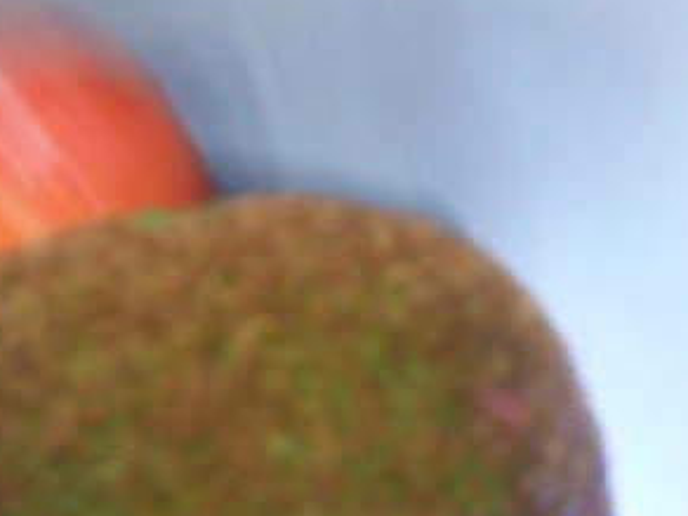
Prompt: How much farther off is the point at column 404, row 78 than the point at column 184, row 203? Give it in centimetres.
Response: ~7.4 centimeters

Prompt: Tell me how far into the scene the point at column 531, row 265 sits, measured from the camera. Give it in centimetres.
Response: ~32.7 centimeters

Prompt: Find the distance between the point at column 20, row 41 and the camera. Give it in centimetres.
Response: ~27.5 centimeters

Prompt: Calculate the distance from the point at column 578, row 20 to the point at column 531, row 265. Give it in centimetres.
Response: ~8.6 centimeters

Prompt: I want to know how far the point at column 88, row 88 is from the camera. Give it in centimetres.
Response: ~27.0 centimeters

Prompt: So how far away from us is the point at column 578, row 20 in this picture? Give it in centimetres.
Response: ~35.5 centimeters

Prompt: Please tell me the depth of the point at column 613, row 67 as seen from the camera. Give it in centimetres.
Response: ~34.6 centimeters

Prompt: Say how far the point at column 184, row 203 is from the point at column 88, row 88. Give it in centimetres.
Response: ~3.7 centimeters

